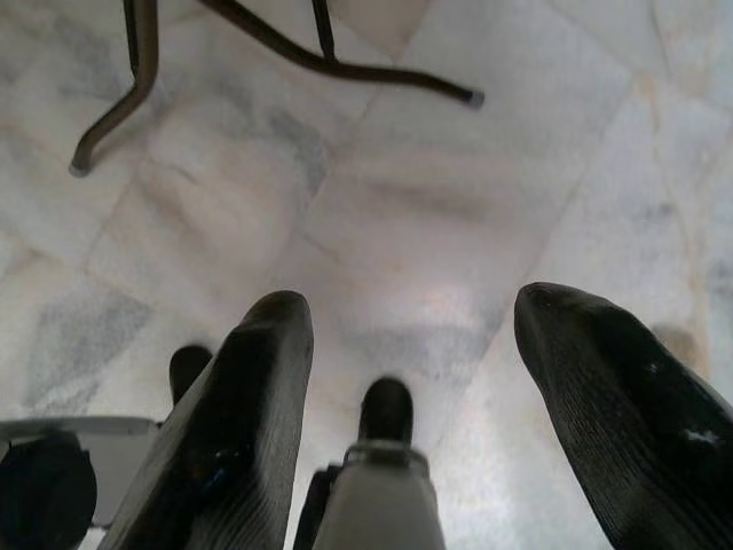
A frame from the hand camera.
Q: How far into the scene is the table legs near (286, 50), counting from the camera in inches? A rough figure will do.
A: 20 inches
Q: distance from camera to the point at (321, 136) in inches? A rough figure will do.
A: 27 inches
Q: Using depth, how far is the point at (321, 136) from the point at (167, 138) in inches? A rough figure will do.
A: 10 inches
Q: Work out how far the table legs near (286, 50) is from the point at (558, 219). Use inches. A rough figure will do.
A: 17 inches
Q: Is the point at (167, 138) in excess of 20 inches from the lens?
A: yep
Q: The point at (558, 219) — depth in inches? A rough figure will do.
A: 26 inches
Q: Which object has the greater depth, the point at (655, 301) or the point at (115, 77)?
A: the point at (115, 77)
